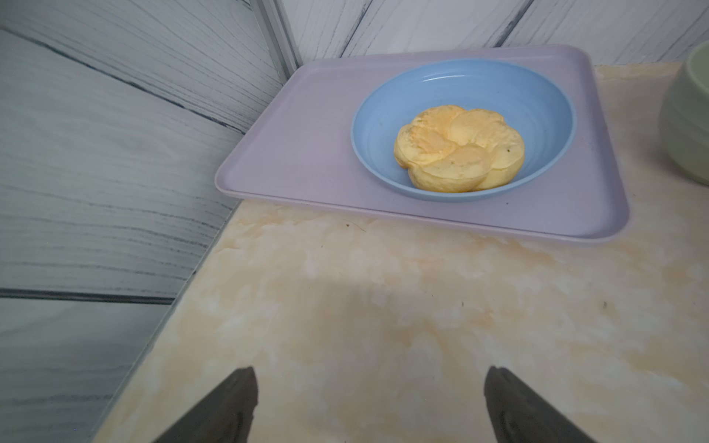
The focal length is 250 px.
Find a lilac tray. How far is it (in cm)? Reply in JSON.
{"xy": [294, 162], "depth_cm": 26.8}
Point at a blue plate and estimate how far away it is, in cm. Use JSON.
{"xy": [500, 86], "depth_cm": 25.9}
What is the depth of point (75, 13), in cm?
18.7
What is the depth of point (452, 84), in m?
0.28
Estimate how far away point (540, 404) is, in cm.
7.3
